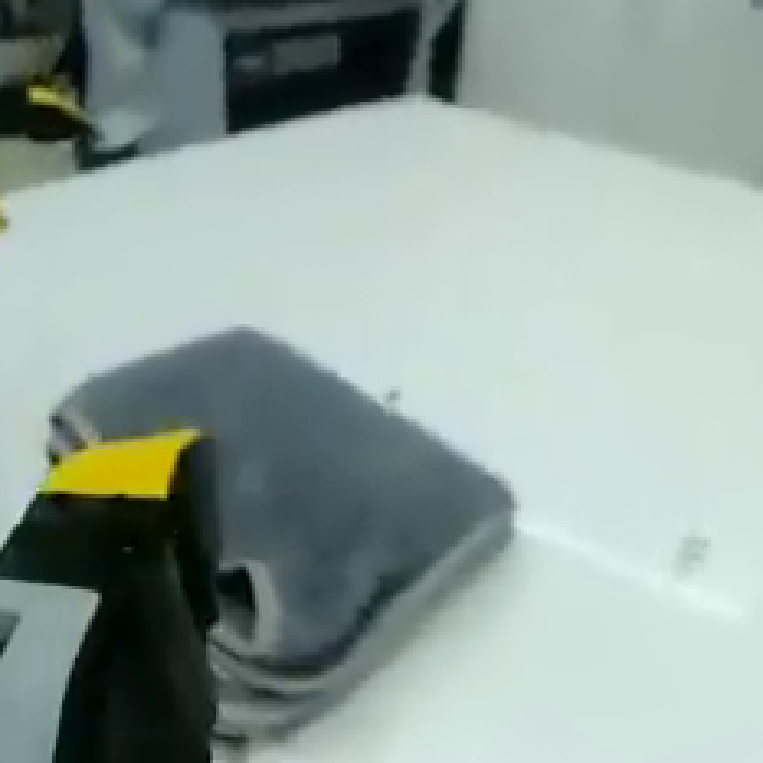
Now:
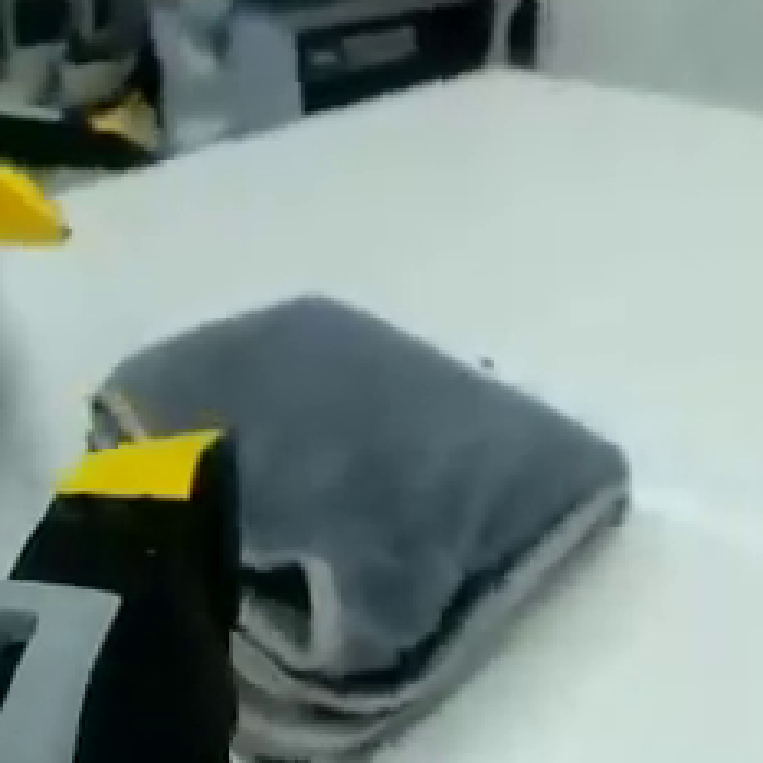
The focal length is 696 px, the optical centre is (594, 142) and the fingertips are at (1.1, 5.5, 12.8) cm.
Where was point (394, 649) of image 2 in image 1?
[319, 641]
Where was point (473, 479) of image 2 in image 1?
[384, 500]
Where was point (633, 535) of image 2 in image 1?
[514, 557]
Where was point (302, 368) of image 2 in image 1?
[239, 393]
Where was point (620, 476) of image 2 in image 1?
[508, 505]
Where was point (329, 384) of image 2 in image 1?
[262, 409]
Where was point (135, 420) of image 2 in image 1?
[92, 432]
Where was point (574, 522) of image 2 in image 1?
[467, 542]
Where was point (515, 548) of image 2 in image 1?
[419, 561]
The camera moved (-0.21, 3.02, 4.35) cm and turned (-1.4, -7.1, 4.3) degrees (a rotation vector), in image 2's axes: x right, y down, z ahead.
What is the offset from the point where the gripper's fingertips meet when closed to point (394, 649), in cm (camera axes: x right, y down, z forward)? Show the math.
Match in image 1: (319, 641)
Lens distortion: too large to triangulate
Estimated depth ≈ 15.1 cm
Right of the camera ≈ -5.6 cm
Down from the camera ≈ 14.2 cm
From the fingertips = (right, down, depth) − fingertips = (-5.6, 14.2, 15.1) − (1.1, 5.5, 12.8) = (-6.7, 8.7, 2.3) cm
Between the fingers? no
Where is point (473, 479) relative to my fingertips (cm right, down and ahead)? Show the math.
Match in image 1: (384, 500)
Lens distortion: too large to triangulate
Estimated depth ≈ 21.5 cm
Right of the camera ≈ -4.1 cm
Down from the camera ≈ 11.5 cm
From the fingertips = (right, down, depth) − fingertips = (-4.1, 11.5, 21.5) − (1.1, 5.5, 12.8) = (-5.2, 6.0, 8.7) cm
Between the fingers? no
